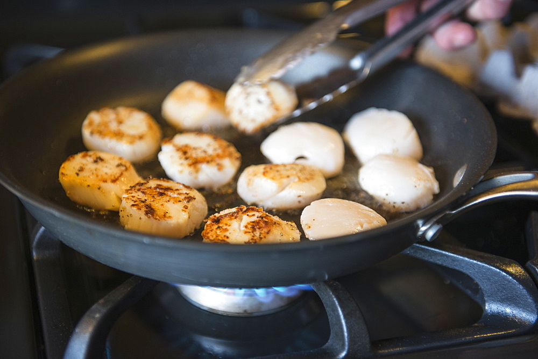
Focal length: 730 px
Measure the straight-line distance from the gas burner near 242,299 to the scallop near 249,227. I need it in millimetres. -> around 41 millimetres
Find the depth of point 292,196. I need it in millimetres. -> around 440 millimetres
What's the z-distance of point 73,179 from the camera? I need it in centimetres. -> around 42.4 centimetres
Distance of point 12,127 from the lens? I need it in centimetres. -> around 43.6 centimetres
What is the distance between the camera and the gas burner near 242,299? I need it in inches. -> around 15.8 inches
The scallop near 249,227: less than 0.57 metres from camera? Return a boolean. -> true
